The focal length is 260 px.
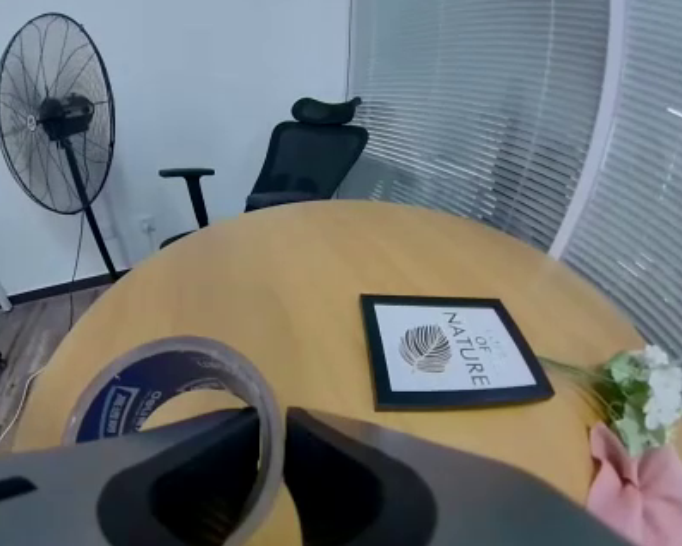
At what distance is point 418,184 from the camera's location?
38.21 inches

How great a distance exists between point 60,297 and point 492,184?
2.281m

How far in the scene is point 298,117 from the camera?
1.127 metres

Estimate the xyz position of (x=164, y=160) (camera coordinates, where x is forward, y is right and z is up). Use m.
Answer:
(1.047, -0.856, 0.592)

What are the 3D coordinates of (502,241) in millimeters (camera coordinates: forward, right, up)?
(601, 384, 75)

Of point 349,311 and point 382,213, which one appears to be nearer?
point 349,311

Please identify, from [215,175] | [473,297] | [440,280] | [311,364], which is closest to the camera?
[311,364]

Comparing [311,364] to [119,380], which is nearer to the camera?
[119,380]

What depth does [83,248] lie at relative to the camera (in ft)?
3.352

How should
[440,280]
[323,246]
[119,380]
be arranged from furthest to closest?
[323,246] > [440,280] > [119,380]

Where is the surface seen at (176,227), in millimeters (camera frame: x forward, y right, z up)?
(1252, -913, 272)

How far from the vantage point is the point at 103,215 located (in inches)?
39.97

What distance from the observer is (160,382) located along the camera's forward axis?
0.339 feet

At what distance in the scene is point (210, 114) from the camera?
1041mm

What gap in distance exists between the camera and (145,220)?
3.767 ft

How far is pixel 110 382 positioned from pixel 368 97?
1299 millimetres

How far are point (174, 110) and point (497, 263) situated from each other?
1.385 meters

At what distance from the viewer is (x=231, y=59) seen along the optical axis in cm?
94.9

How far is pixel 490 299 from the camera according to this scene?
1.205ft

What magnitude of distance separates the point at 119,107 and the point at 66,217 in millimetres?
683

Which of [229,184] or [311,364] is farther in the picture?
[229,184]

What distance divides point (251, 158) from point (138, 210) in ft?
2.263

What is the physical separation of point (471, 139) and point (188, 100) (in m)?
1.190
